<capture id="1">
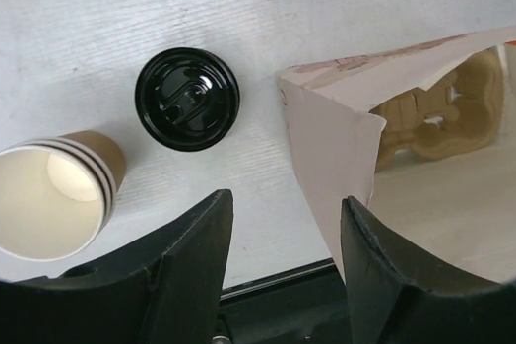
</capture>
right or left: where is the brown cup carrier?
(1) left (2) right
2
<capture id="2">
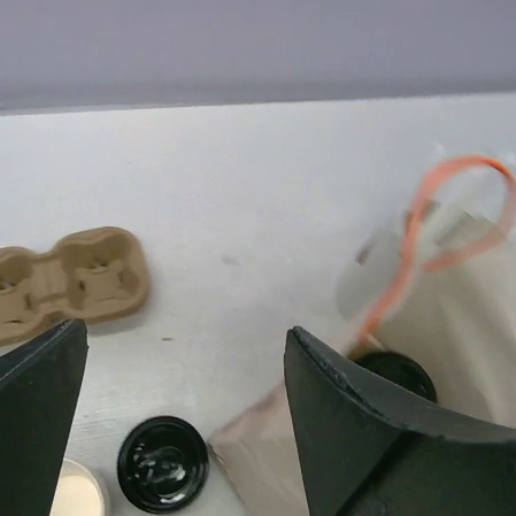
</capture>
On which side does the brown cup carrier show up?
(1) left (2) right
1
